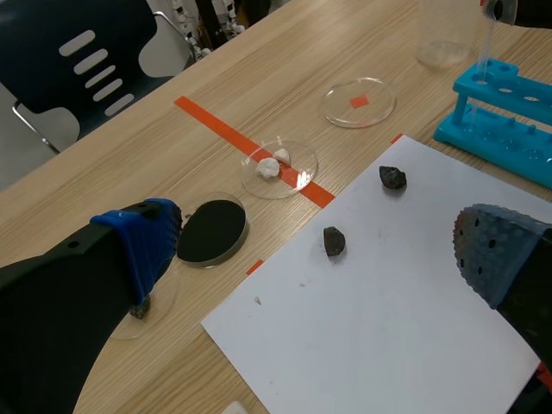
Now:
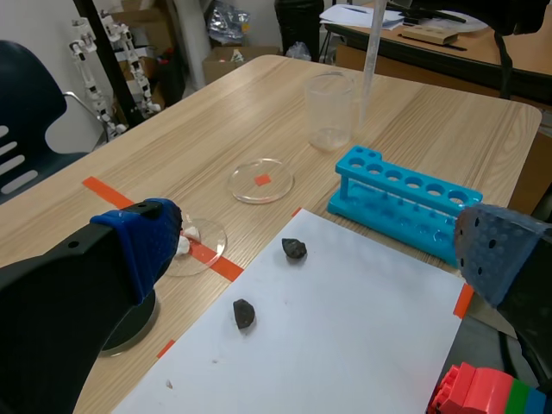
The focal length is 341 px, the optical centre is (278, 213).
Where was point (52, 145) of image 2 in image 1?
[144, 68]
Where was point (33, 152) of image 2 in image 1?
[129, 75]
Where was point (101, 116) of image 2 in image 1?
[188, 38]
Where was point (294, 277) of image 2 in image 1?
[391, 208]
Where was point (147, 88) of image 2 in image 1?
[232, 7]
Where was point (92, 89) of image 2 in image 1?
[179, 10]
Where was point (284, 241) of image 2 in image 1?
[382, 169]
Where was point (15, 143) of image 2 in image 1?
[114, 67]
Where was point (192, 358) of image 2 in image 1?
[280, 279]
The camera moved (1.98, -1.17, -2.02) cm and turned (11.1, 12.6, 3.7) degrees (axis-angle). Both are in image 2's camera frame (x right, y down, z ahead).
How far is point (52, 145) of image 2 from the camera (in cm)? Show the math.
In image 1: (144, 68)
Lens distortion: small
With the camera's turn undone = (144, 68) rotated by (-11.1, -12.6, -3.7) degrees = (52, 140)
Parallax in y = 140 - 145 = -5 px, too small to triangulate
Depth ≈ 153.9 cm
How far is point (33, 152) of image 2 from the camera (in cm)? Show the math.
In image 1: (129, 75)
Lens distortion: small
With the camera's turn undone = (129, 75) rotated by (-11.1, -12.6, -3.7) degrees = (33, 147)
Parallax in y = 147 - 152 = -5 px, too small to triangulate
Depth ≈ 101.6 cm
